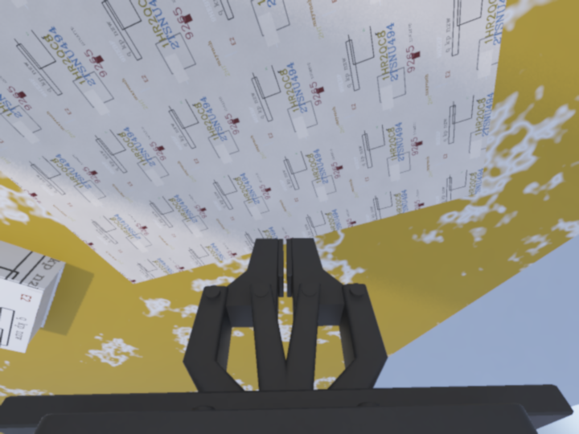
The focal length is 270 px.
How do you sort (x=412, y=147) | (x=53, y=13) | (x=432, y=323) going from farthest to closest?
(x=432, y=323) → (x=412, y=147) → (x=53, y=13)

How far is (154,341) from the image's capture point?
0.32 metres

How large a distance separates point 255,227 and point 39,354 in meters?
0.34

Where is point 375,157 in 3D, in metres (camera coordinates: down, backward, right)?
(-0.039, -0.174, 0.056)

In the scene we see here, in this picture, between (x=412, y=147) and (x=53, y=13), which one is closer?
(x=53, y=13)

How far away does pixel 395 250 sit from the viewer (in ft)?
0.76

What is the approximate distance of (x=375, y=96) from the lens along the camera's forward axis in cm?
15.0

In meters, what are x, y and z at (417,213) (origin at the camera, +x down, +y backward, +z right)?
(-0.003, -0.205, 0.097)

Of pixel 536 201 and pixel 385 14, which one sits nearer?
pixel 385 14

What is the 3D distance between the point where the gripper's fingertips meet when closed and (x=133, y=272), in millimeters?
190

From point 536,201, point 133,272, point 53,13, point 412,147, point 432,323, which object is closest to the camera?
point 53,13

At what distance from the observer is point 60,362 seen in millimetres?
347

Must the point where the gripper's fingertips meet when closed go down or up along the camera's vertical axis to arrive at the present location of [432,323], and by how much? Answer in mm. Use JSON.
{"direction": "down", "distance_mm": 109}

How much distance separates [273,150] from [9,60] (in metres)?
0.14

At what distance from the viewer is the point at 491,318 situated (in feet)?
5.87

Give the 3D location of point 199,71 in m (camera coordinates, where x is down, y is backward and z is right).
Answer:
(-0.076, -0.140, -0.046)

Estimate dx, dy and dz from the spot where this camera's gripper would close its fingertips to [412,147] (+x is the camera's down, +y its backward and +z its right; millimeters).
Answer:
(-57, -60, 80)

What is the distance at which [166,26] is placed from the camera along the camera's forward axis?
12.7cm

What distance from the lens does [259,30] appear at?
130mm

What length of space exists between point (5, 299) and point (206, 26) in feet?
0.84

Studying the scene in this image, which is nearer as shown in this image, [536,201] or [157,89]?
[157,89]

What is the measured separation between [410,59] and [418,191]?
87 mm

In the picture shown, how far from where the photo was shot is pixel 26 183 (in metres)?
0.18

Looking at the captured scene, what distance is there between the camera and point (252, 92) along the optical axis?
0.482 ft

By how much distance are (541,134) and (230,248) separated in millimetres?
226

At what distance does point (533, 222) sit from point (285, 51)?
8.96 inches

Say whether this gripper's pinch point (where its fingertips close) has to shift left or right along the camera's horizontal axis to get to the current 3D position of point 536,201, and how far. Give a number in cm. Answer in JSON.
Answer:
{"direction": "right", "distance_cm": 18.6}
